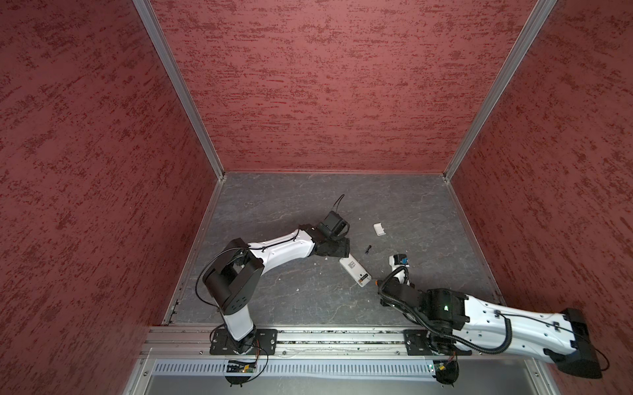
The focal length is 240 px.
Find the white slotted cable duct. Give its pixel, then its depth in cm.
(422, 366), 71.9 cm
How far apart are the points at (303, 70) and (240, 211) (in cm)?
64.6
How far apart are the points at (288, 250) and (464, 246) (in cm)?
78.4
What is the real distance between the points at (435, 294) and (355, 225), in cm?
50.6
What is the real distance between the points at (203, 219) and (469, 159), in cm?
127.0
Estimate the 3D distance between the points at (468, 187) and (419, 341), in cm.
72.0
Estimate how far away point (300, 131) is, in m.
1.074
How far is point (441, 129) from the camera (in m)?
1.077
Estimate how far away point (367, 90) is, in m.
0.921
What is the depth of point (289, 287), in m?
0.868
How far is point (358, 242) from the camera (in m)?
0.987
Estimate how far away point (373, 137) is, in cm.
109.7
